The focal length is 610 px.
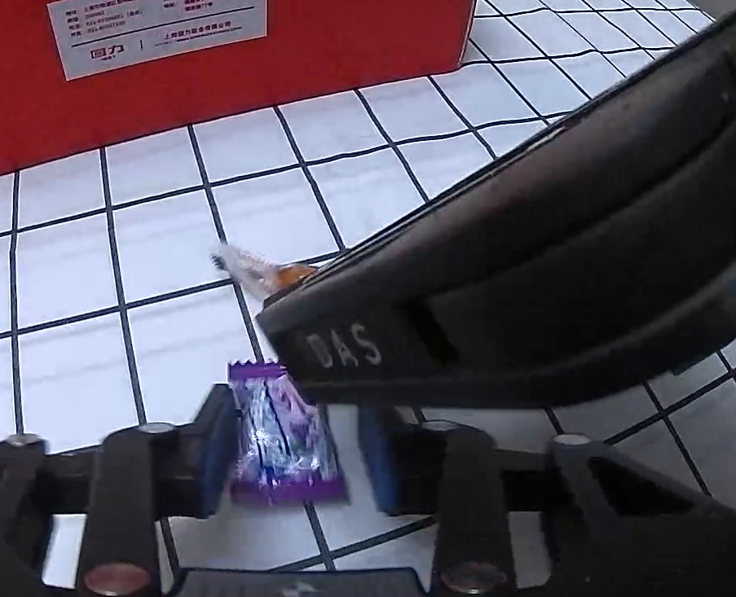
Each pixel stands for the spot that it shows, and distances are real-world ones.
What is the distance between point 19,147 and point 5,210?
2.7 centimetres

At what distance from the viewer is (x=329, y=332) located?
0.093 meters

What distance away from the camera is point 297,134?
9.46 inches

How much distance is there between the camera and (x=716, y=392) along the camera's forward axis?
18.5 centimetres

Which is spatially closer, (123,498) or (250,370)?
(123,498)

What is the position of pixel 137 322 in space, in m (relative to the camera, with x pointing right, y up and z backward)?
(-0.072, -0.008, -0.181)

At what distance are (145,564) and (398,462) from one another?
0.051 metres

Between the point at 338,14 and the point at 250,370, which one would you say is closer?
the point at 250,370

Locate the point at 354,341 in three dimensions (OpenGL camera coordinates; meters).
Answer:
(-0.002, -0.006, -0.090)

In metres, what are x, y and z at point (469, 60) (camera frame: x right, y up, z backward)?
(0.053, 0.117, -0.286)

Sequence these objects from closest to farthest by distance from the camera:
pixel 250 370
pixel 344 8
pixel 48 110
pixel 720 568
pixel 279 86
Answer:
pixel 720 568, pixel 250 370, pixel 48 110, pixel 344 8, pixel 279 86

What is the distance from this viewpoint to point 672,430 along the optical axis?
17.6cm

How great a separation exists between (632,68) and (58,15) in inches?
11.35

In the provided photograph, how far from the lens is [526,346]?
6.5 centimetres

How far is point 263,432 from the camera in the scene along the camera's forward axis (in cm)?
15.0

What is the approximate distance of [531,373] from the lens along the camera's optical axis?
66 mm

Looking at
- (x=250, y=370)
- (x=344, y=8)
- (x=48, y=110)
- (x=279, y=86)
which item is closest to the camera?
(x=250, y=370)

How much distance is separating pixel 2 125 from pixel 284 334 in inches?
6.71

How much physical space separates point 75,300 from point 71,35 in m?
0.093

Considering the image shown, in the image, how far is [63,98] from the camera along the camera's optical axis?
7.86 inches

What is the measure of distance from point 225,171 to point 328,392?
146 mm

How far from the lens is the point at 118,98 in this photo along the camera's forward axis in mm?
212
